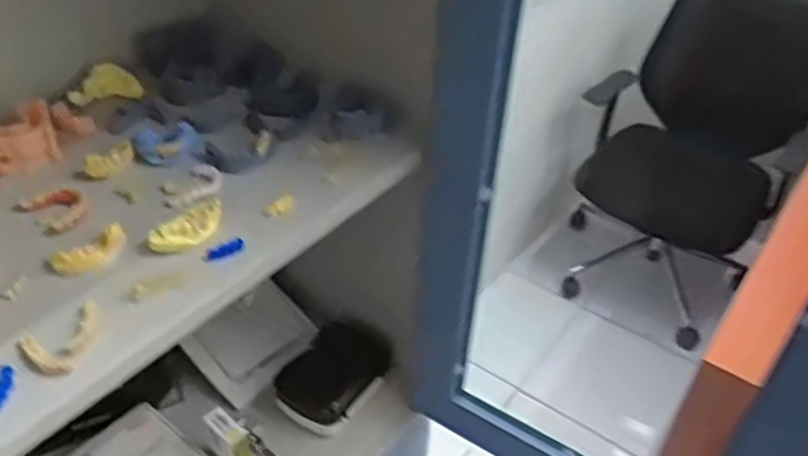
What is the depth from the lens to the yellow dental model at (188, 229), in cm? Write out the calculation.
Edge pixels: (147, 247), (223, 205)
Real span across the line of sight ≈ 7.1 cm
Apparent span = √((223 − 147)² + (247 − 205)²) = 87 px
Focal length ≈ 720 px
Depth = focal length × real span ÷ apparent span = 720 × 7.1 ÷ 87 = 58.8 cm
